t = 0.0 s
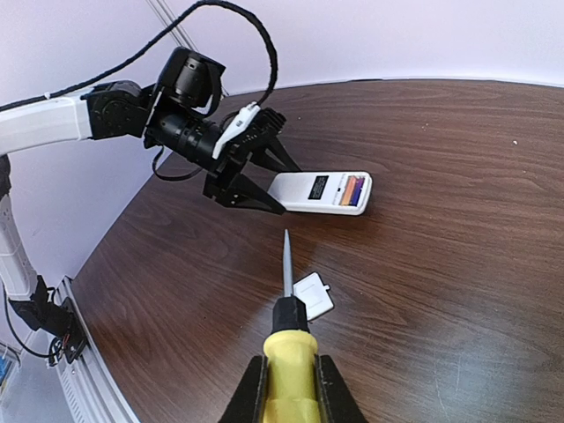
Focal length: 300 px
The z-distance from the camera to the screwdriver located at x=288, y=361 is 8.4 cm.
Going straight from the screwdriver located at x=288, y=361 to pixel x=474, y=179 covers 32.8 cm.
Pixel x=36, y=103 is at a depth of 25.7 cm.
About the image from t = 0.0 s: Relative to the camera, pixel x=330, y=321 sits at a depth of 28.7 cm.
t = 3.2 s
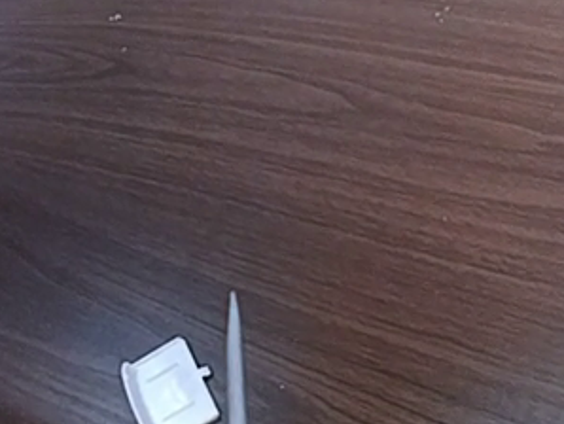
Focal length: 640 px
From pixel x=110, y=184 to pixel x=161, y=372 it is 14.5 cm.
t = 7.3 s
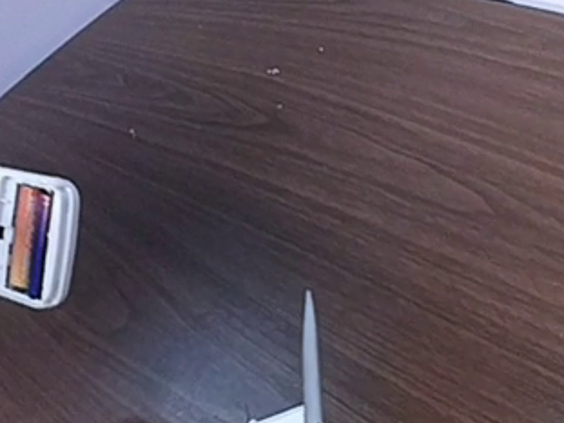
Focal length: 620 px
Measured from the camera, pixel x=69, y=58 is 71.9 cm away.
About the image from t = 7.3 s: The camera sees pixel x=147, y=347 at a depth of 38.2 cm.
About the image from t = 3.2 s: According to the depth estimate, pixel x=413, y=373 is 27.0 cm from the camera.
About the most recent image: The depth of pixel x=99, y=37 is 73.1 cm.
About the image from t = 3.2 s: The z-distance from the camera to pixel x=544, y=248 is 28.8 cm.
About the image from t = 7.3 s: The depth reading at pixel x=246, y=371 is 35.0 cm.
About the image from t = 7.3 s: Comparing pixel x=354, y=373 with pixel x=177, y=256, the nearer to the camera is pixel x=354, y=373.
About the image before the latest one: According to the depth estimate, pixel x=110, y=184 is 39.9 cm from the camera.
